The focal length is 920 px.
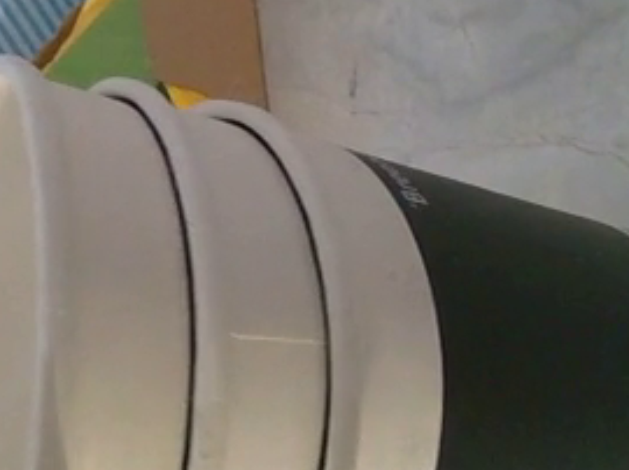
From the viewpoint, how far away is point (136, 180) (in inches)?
4.00

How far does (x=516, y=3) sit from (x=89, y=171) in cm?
20.3

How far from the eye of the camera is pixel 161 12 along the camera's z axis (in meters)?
0.348

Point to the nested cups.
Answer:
(511, 366)

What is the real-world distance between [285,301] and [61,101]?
0.035 m

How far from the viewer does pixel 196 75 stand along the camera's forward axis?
0.347m

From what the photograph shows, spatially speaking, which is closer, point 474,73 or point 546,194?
point 546,194

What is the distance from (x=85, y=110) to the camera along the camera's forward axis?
0.351 feet

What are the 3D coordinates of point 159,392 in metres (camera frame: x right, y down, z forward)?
(-0.016, 0.016, 0.095)

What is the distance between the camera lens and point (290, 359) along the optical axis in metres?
0.104

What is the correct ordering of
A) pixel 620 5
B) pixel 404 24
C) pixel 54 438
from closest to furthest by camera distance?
pixel 54 438 < pixel 620 5 < pixel 404 24

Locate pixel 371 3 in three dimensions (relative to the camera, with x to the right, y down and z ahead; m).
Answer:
(0.019, -0.080, 0.325)

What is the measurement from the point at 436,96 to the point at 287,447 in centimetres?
20.8

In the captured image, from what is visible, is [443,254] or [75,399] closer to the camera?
[75,399]

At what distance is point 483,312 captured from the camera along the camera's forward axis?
0.127 m

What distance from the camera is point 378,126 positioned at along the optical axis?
0.316 metres

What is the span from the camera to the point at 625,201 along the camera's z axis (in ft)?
0.785

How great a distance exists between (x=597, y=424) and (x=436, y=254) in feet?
0.113
